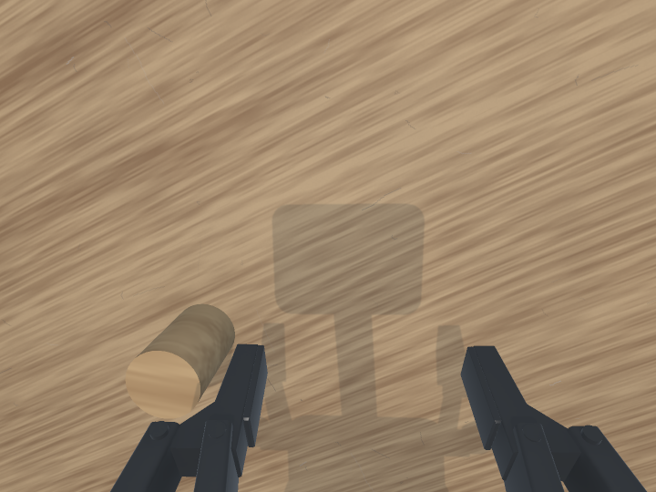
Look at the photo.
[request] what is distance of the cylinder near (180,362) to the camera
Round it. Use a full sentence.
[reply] The cylinder near (180,362) has a depth from the camera of 15 cm.
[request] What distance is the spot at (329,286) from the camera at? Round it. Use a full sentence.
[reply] The camera sees the spot at (329,286) at a depth of 18 cm.
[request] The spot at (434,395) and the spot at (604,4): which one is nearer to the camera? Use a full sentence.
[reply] Weighing the spot at (434,395) against the spot at (604,4) for camera distance, the nearer is the spot at (604,4).
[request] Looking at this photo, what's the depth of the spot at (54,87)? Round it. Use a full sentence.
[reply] The spot at (54,87) has a depth from the camera of 17 cm.
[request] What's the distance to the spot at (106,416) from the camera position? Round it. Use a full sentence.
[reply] Measured from the camera, the spot at (106,416) is 21 cm away.
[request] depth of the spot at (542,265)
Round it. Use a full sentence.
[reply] The distance from the camera to the spot at (542,265) is 17 cm.
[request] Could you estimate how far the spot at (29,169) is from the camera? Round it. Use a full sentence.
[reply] The z-distance from the camera to the spot at (29,169) is 18 cm.
